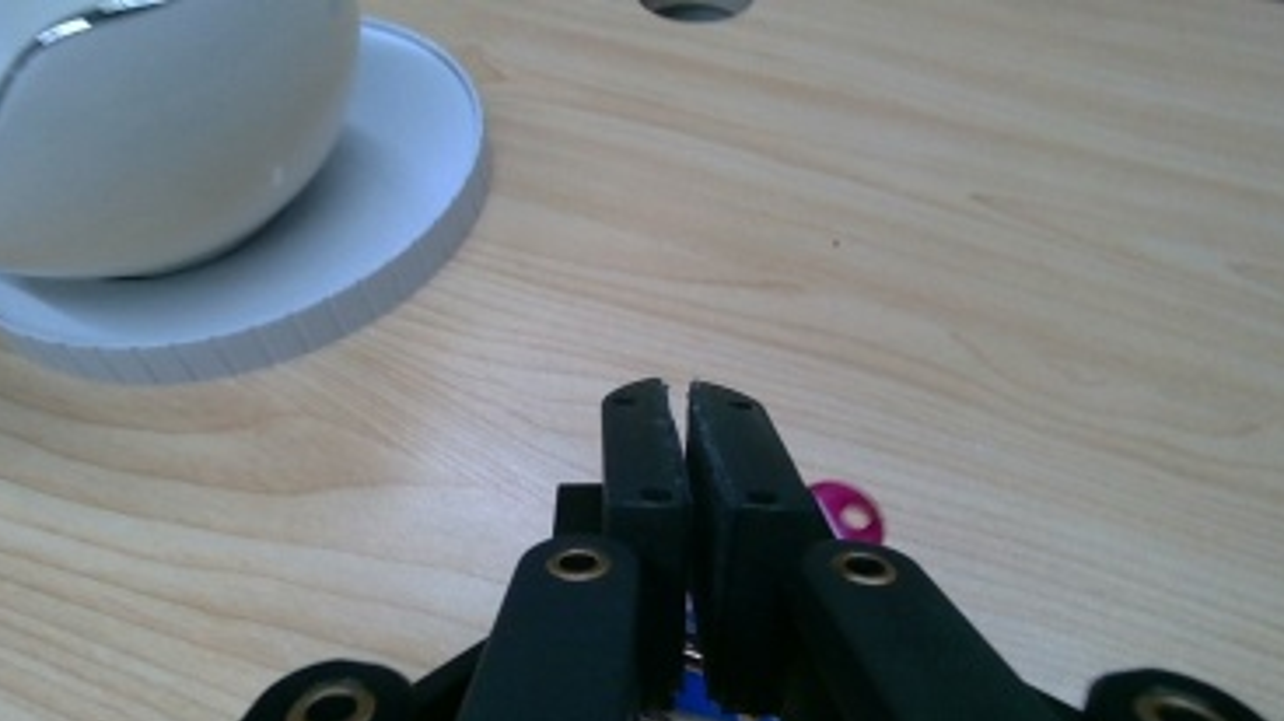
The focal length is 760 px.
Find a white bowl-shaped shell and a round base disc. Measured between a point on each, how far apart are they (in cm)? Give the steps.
White bowl-shaped shell: pixel (99, 106), depth ≈ 14.7 cm
Round base disc: pixel (309, 246), depth ≈ 21.5 cm
Difference in the image plane ≈ 1.8 cm
Depth difference = 21.5 - 14.7 = 6.8 cm
Total distance = √(difference in the image plane² + depth difference²) = √(1.8² + 6.8²) = 7.0 cm
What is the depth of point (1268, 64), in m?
0.286
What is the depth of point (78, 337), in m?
0.197
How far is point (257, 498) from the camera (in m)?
0.186
